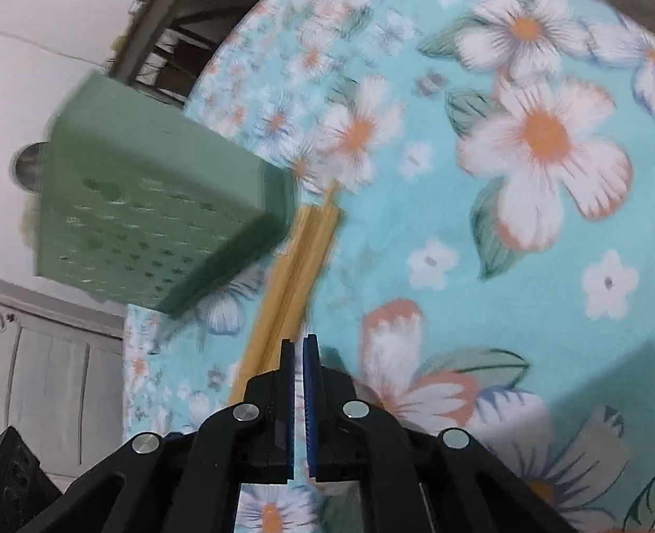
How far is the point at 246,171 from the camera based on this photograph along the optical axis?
17.6 cm

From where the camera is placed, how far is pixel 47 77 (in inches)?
47.85

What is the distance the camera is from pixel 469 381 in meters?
0.087

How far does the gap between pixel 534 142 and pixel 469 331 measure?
6.7cm

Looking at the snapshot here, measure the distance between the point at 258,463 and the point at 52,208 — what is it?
17.5 centimetres

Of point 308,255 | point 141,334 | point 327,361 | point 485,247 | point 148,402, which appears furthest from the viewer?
point 141,334

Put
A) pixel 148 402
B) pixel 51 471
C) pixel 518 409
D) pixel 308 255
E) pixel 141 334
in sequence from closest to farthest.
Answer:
pixel 518 409 → pixel 308 255 → pixel 148 402 → pixel 141 334 → pixel 51 471

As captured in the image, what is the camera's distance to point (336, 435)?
0.241ft

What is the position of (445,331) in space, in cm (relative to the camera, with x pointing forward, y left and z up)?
(9.8, -3.8, -2.1)

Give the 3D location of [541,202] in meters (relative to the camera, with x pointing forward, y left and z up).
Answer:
(0.084, -0.067, 0.020)

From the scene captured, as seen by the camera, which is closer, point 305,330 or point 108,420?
point 305,330

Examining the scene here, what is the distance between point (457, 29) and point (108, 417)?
5.956ft

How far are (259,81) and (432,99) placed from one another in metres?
0.219

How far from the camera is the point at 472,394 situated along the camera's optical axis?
3.33 inches

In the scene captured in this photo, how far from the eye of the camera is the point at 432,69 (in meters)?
0.128

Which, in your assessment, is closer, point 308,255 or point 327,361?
point 327,361

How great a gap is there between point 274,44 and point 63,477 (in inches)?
71.16

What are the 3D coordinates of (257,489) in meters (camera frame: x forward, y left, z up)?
(0.131, 0.032, -0.112)

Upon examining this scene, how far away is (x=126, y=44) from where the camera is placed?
54.3 cm

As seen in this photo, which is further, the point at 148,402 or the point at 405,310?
the point at 148,402

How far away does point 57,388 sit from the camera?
1074 mm

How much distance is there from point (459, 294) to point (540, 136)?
62mm

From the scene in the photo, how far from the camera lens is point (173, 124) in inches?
5.74
